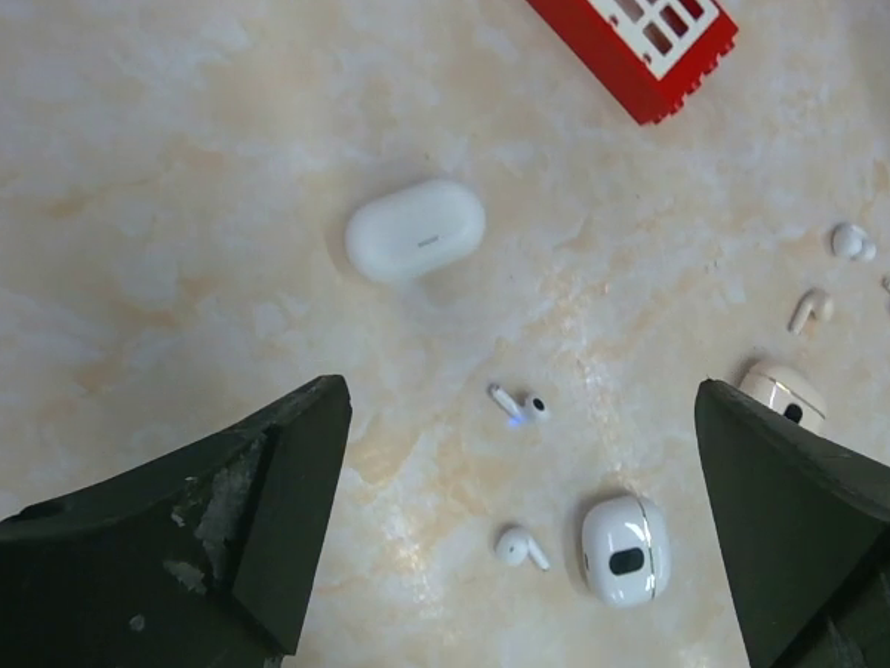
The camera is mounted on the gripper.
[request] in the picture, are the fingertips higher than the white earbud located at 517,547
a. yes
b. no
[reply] a.
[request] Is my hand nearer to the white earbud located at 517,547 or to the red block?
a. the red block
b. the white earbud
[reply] b.
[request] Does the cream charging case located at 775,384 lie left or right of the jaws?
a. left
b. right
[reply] b.
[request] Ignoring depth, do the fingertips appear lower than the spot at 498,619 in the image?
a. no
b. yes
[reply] a.
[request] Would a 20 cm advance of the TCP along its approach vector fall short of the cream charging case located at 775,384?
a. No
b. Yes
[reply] a.
